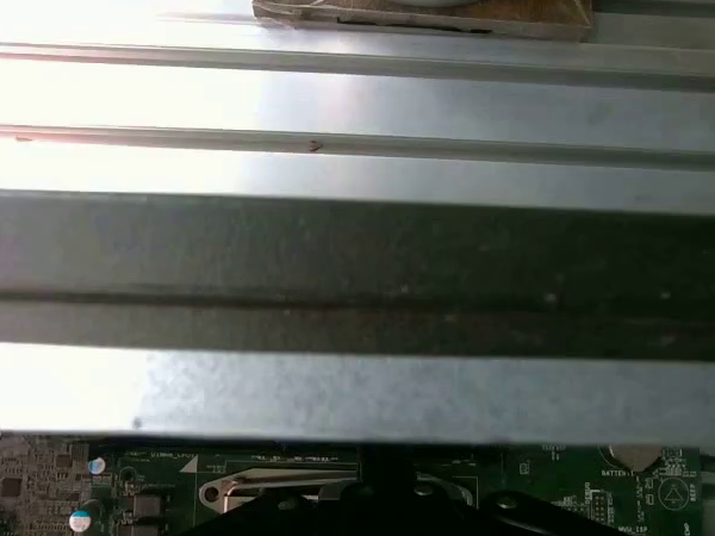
Camera distance of pixel (x=586, y=499)?
180 millimeters.
Tell me the distance from the camera to pixel (x=281, y=36).
I'd estimate 224 millimeters.
Which one is more in the foreground, pixel (x=607, y=518) or pixel (x=201, y=412)?
Going with pixel (x=201, y=412).
How long would a straight line from pixel (x=615, y=362) to pixel (x=569, y=467) be?
Estimated: 172 millimeters.
Pixel (x=569, y=467) and pixel (x=615, y=362): which of them is farther from the lens?
Pixel (x=569, y=467) is further away.
Estimate the camera's range to pixel (x=627, y=33).
About 233 millimeters from the camera.
Estimate the true distance between pixel (x=627, y=33) and pixel (x=607, y=518).
Roughly 222 millimeters in a straight line.
